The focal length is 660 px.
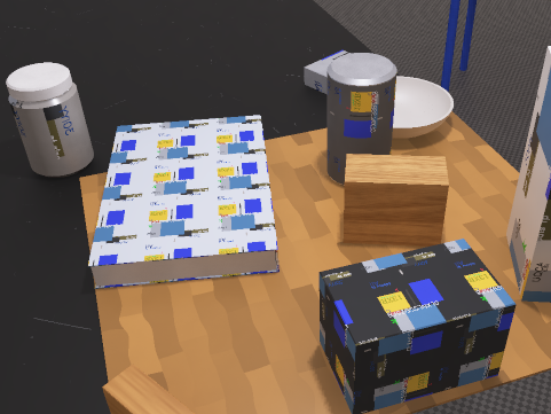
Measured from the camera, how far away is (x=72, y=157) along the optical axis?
0.711m

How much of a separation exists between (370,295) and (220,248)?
0.554ft

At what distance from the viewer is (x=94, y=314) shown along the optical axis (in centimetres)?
55.5

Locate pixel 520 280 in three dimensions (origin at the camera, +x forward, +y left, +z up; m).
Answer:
(0.543, -0.205, -0.061)

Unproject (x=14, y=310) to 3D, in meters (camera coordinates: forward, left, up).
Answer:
(0.564, 0.222, -0.088)

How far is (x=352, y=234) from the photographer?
60.1 cm

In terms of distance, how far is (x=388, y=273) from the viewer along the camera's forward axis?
46.3cm

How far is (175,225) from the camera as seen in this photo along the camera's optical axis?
599 mm

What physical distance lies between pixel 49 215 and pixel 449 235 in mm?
395

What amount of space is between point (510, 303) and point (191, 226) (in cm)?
28.7

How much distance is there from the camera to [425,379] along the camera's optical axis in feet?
1.493

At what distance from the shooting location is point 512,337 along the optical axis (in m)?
0.507

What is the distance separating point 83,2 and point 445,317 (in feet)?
3.116

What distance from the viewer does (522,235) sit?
1.780ft

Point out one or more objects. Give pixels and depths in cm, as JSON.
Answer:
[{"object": "can", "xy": [359, 109], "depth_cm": 61.7}, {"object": "block", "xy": [394, 200], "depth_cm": 57.2}]
